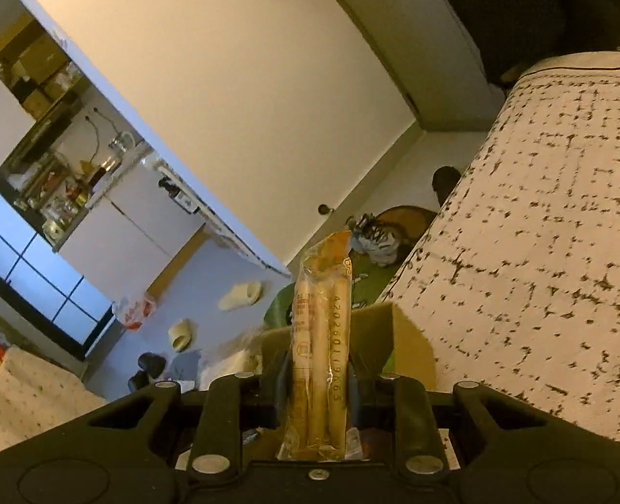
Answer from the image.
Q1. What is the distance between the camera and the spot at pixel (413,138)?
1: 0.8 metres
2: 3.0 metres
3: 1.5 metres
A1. 3

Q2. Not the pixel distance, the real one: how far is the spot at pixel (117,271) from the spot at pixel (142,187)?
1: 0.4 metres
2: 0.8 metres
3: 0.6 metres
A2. 3

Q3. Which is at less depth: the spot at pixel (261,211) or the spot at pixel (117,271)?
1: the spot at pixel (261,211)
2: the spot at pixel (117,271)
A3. 1

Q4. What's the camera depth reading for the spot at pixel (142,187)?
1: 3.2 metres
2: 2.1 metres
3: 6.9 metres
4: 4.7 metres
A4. 2

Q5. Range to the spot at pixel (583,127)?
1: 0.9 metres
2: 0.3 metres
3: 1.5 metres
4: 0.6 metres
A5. 2

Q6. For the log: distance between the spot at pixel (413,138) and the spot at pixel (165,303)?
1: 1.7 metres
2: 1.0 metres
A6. 1

